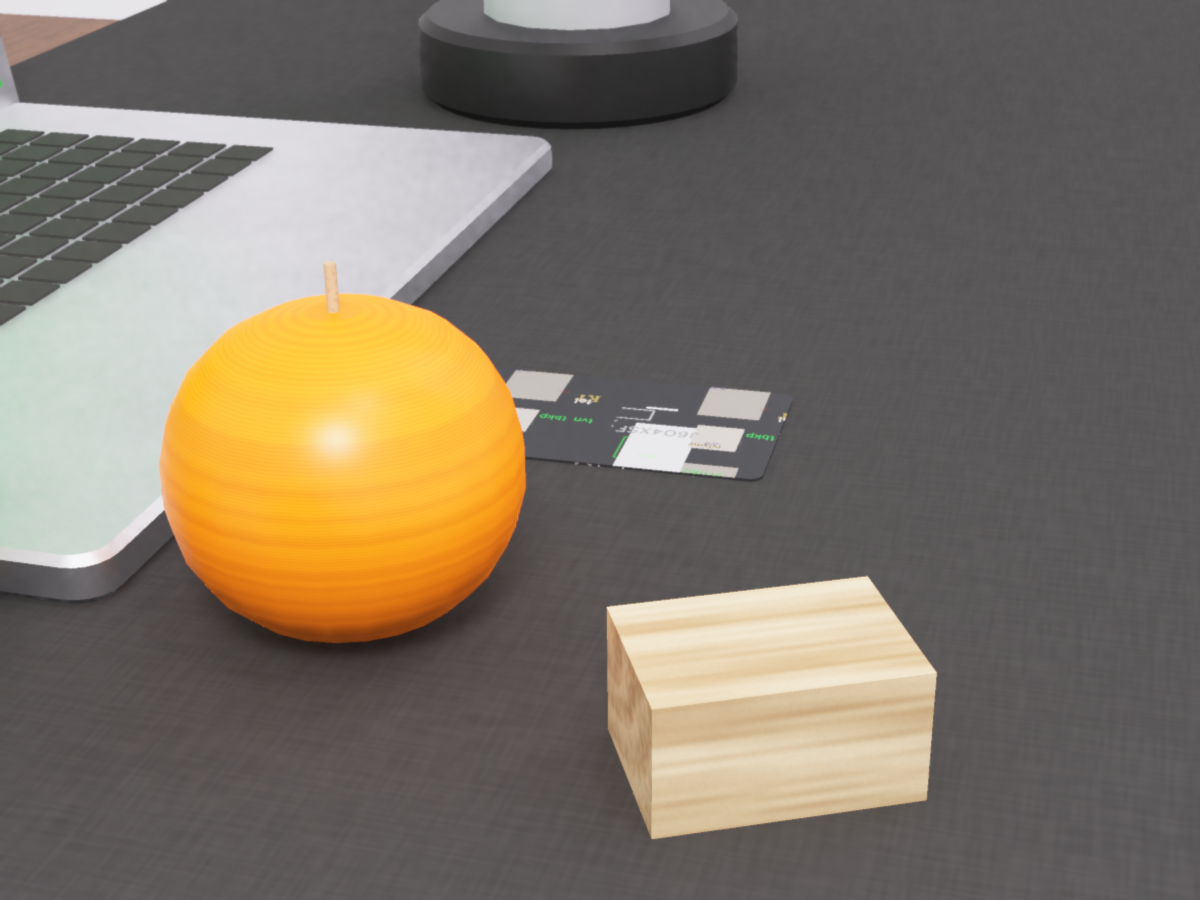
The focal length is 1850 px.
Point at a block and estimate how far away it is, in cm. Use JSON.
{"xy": [767, 705], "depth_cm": 32.0}
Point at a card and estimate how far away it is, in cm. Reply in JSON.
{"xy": [647, 424], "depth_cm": 48.6}
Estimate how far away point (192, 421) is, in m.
0.361
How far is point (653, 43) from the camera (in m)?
0.742
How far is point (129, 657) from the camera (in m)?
0.384
